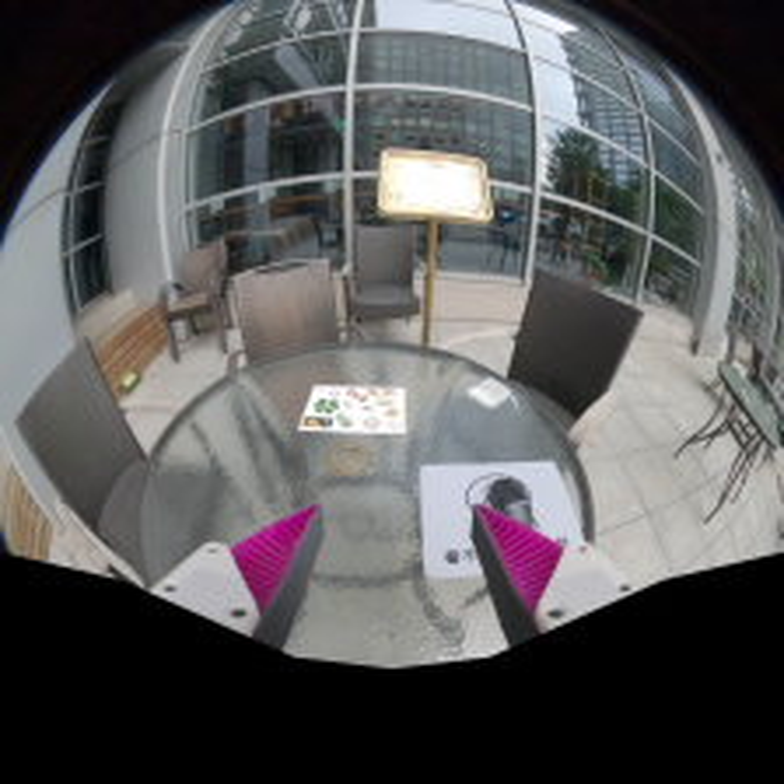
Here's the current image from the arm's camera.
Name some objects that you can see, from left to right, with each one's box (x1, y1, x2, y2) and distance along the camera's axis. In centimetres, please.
1. brown wicker chair: [158, 238, 231, 360], 238.2 cm
2. brown wicker chair: [228, 259, 343, 371], 137.1 cm
3. sticker sheet: [298, 385, 406, 434], 65.9 cm
4. brown wicker chair: [346, 224, 420, 318], 243.6 cm
5. gold sign stand: [378, 147, 494, 346], 95.1 cm
6. white napkin: [466, 378, 511, 410], 70.4 cm
7. brown wicker chair: [508, 270, 644, 444], 108.5 cm

